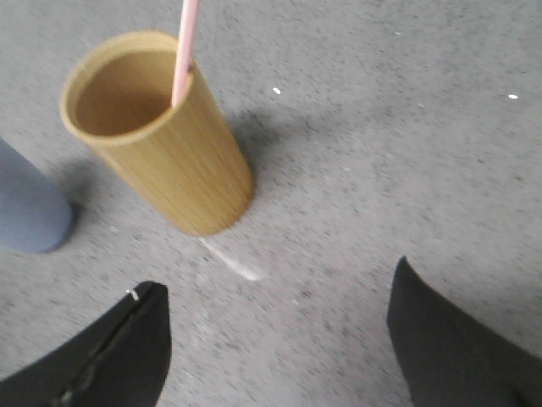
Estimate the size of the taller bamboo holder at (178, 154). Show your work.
Actual size: about 15.0 cm
Edges: (88, 54), (249, 199)
Size in the image = sqrt((249 - 88)^2 + (199 - 54)^2) = 217 px
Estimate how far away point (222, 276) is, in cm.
31.5
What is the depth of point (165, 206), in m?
0.287
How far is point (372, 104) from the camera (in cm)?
35.6
